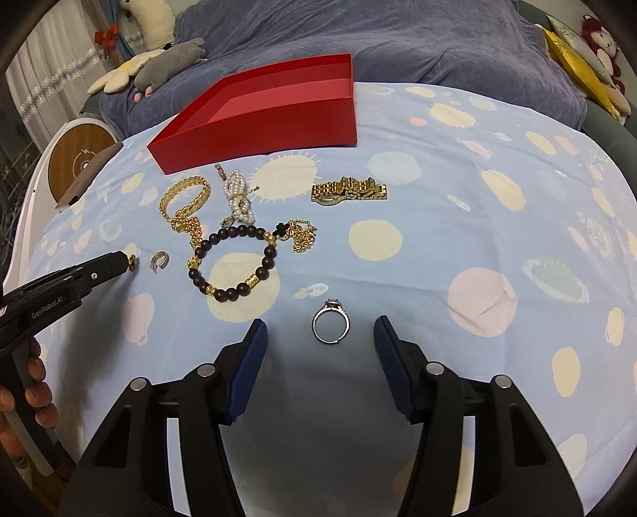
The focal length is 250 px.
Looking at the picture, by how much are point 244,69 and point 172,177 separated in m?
0.72

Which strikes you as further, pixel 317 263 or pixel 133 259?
pixel 133 259

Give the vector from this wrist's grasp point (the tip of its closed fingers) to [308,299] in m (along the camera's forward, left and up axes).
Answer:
(0.009, 0.007, 0.013)

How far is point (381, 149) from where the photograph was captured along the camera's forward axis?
0.677 ft

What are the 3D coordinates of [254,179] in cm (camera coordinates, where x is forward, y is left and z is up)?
(20.8, 5.7, 7.0)

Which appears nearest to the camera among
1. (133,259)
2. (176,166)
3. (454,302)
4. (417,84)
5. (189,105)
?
(454,302)

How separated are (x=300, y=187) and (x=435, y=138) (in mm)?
148

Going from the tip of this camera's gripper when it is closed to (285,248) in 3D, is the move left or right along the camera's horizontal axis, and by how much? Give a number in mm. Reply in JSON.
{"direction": "left", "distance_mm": 23}

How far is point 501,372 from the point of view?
0.09 meters

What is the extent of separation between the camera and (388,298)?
0.430 feet

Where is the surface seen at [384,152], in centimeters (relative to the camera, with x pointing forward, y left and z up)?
(20.4, -6.0, 9.6)

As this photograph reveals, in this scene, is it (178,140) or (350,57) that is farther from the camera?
(350,57)

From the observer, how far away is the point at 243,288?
0.14 metres

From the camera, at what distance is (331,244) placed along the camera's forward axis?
0.16m

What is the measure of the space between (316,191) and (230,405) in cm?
15.5

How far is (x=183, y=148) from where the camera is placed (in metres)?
0.22

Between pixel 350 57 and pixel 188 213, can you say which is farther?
pixel 350 57

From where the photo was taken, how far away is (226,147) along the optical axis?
0.726 ft

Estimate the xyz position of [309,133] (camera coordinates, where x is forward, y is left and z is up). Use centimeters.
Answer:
(20.5, 0.9, 11.5)

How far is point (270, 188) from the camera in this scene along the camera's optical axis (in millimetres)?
198

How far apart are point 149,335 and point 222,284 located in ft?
0.23

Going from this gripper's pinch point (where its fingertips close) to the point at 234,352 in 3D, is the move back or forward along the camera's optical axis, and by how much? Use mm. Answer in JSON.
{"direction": "back", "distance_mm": 42}

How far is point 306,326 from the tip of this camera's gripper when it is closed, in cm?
0.8

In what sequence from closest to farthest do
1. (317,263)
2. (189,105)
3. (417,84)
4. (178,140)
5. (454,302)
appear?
(454,302) < (317,263) < (178,140) < (189,105) < (417,84)

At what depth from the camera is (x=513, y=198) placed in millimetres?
155

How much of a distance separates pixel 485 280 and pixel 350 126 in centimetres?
16.5
